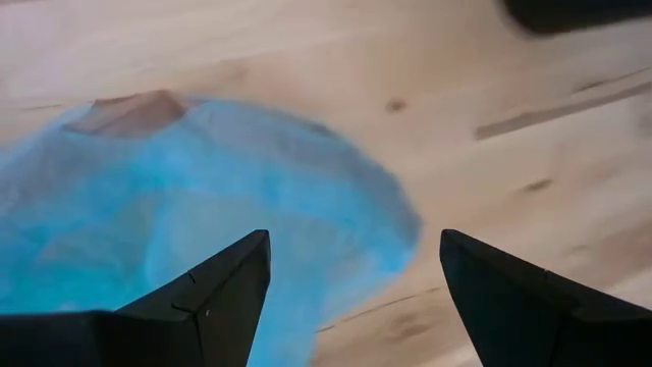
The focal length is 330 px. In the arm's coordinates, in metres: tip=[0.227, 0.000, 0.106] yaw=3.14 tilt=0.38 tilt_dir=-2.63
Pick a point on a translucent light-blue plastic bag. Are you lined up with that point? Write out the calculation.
Translucent light-blue plastic bag: at (193, 204)
Where the gripper would land: (288, 190)
Gap right in the image ≈ -0.057 m
Gap up in the image ≈ -0.005 m
Image right, in the arm's axes = (cos(yaw), sin(yaw)) = (cos(3.14), sin(3.14)) = (-1.000, 0.002)
Image up, in the arm's axes = (-sin(yaw), cos(yaw)) = (-0.002, -1.000)
Move = gap right × image right + gap up × image up = -0.057 × (-1.000, 0.002) + (-0.005) × (-0.002, -1.000) = (0.057, 0.005) m
Target = tip + move = (0.227, 0.000) + (0.057, 0.005) = (0.284, 0.005) m
Length of the move = √(0.057² + 0.005²) = 0.057 m
Lined up (within 0.02 m)? 0.057 ≥ 0.02, so no
